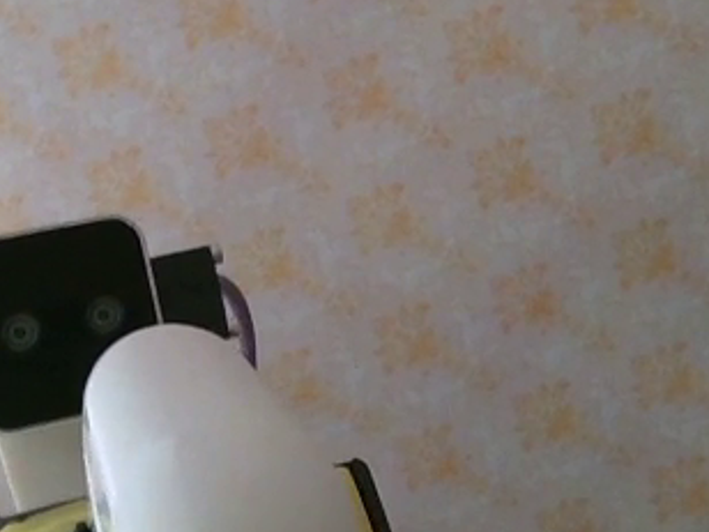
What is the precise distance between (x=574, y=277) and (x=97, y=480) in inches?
25.34

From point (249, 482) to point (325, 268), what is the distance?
0.609 metres

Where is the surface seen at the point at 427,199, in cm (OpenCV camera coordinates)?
(5.2, -4.9, 68.5)

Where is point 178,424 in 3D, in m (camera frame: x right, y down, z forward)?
(-0.016, 0.014, 0.079)

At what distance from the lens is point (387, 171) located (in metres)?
0.680

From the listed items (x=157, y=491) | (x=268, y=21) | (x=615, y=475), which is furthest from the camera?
(x=615, y=475)

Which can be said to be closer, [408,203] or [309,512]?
[309,512]

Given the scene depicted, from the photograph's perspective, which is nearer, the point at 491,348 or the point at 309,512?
the point at 309,512

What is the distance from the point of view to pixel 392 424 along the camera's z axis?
2.294 ft

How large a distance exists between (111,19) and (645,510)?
21.84 inches

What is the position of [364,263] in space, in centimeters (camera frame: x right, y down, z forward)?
(0.6, -0.1, 68.5)

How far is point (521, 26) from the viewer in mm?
678

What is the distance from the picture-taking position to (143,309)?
0.624 feet

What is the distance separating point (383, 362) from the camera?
0.694 meters

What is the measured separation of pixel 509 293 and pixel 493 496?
0.526ft

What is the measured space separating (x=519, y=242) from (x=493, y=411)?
13.0cm

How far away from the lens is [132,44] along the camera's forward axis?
25.84 inches

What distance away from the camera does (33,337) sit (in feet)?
0.601

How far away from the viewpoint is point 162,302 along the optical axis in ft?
0.658

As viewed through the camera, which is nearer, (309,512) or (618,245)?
(309,512)

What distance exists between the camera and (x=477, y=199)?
0.688 metres

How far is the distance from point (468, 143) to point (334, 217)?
0.367 feet

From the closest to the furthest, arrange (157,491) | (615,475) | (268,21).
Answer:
(157,491) → (268,21) → (615,475)
